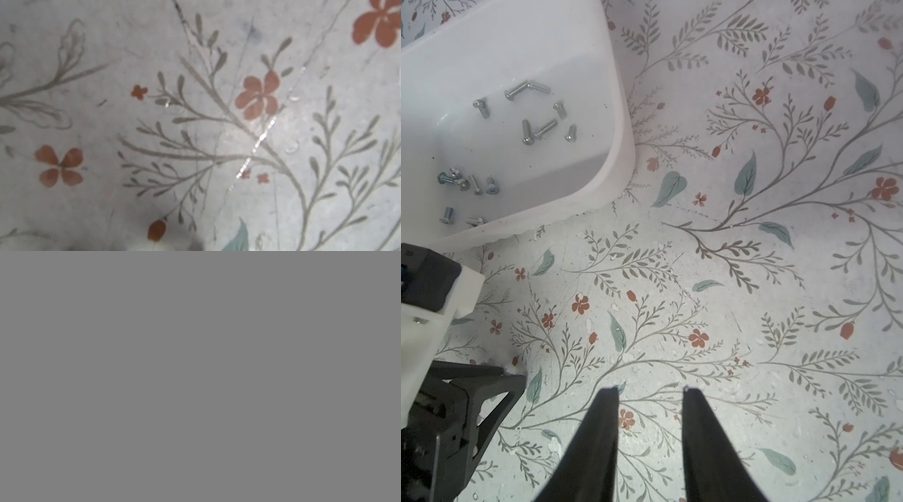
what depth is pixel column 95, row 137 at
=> About 77 millimeters.
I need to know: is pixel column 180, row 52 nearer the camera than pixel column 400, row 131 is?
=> Yes.
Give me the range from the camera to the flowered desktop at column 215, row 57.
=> About 75 millimeters.
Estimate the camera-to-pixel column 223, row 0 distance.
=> About 70 millimeters.
